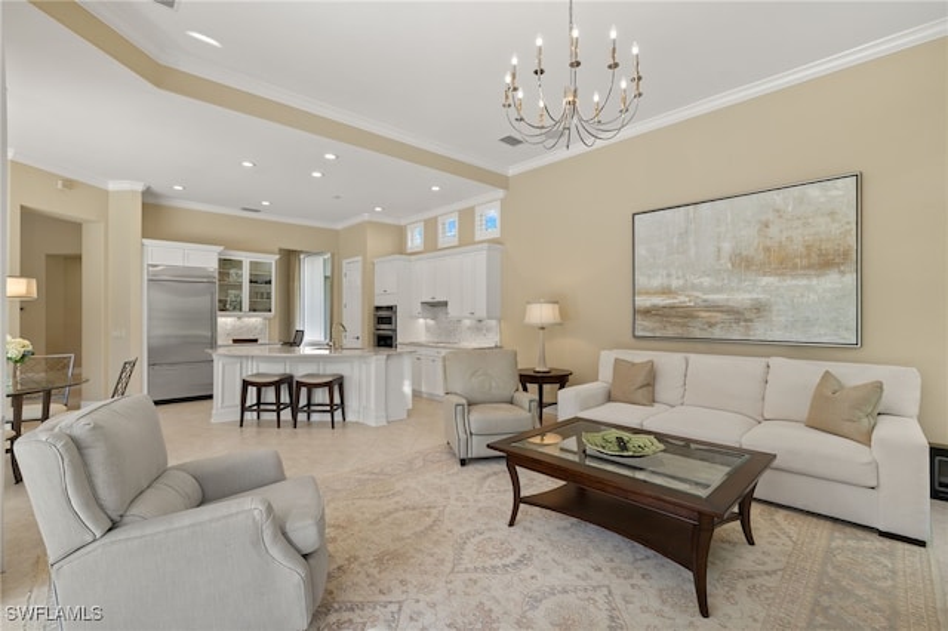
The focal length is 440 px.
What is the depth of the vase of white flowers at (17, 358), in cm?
333.8
